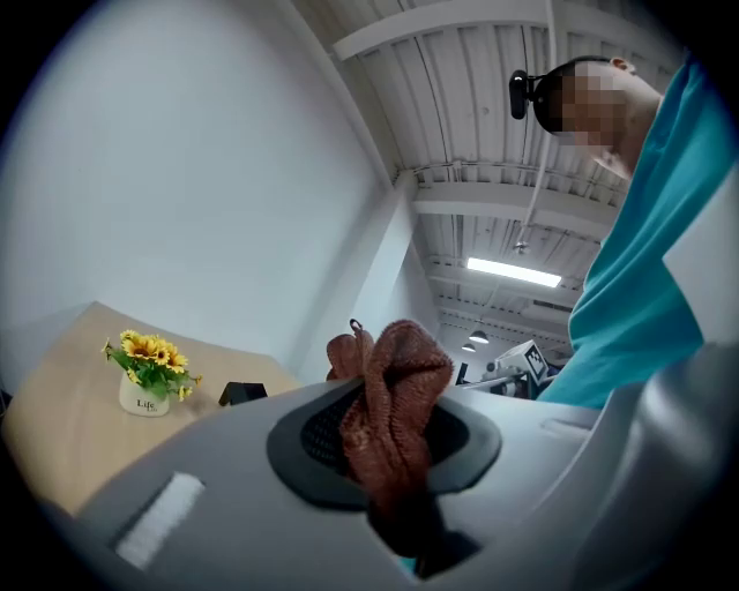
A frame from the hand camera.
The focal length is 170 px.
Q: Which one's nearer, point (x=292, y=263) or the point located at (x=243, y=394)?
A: the point located at (x=243, y=394)
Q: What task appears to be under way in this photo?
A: A brown fabric item appears to be being held or handled by the gripper.
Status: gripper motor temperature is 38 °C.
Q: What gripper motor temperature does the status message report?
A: 38 °C
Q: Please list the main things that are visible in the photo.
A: Potted flowers, brown fabric, table, person, ceiling light
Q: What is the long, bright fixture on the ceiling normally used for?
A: It is normally used to light the room.
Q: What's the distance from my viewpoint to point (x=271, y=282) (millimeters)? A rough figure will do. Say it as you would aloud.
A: nine hundred nine millimetres
